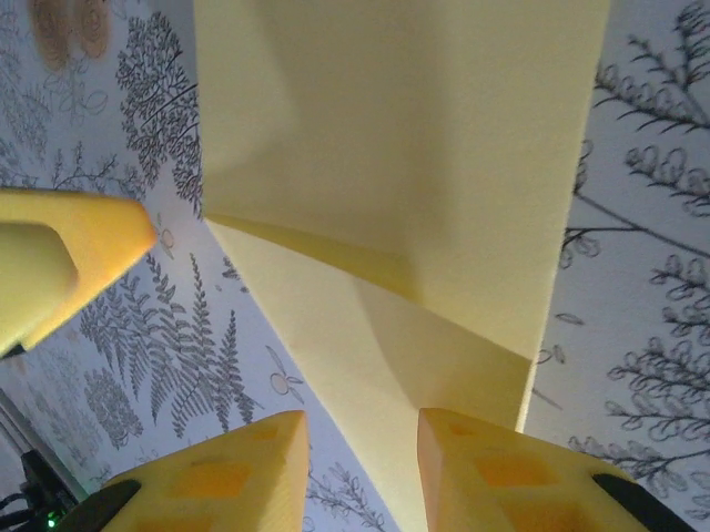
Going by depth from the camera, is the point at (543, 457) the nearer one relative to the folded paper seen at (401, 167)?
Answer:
yes
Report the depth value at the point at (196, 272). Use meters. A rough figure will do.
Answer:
Around 0.16 m.
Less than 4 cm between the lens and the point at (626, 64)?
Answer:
no
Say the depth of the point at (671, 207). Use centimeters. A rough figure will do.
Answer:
Roughly 7 cm from the viewpoint.
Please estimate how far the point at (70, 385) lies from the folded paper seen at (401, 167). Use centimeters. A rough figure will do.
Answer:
Close to 31 cm.
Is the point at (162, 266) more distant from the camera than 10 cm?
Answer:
yes
